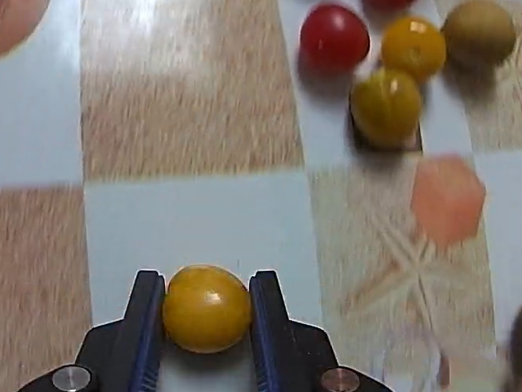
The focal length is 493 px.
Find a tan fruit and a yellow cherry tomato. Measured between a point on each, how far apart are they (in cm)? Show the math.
Tan fruit: at (480, 29), depth ≈ 14.0 cm
Yellow cherry tomato: at (208, 313), depth ≈ 11.0 cm
Offset in the image plane ≈ 11.9 cm
Depth offset = 14.0 - 11.0 = 3.0 cm
Distance = sqrt(offset in the image plane^2 + depth offset^2) = sqrt(11.9^2 + 3.0^2) = 12.3 cm
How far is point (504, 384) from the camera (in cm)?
13.5
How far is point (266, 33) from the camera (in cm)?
15.1
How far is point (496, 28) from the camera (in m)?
0.140
